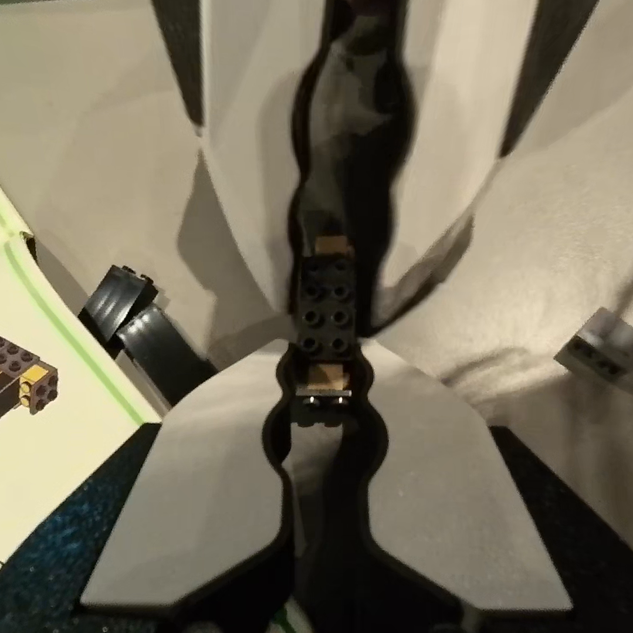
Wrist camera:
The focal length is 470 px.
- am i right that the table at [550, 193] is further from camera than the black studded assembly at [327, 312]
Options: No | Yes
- Yes
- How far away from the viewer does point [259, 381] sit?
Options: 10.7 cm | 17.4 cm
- 10.7 cm
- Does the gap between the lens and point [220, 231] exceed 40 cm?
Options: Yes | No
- No
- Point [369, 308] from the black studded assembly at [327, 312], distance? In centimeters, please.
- 2.3 cm
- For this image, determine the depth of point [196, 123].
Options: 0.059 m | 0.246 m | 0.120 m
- 0.120 m
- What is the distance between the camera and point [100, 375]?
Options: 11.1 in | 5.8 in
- 5.8 in
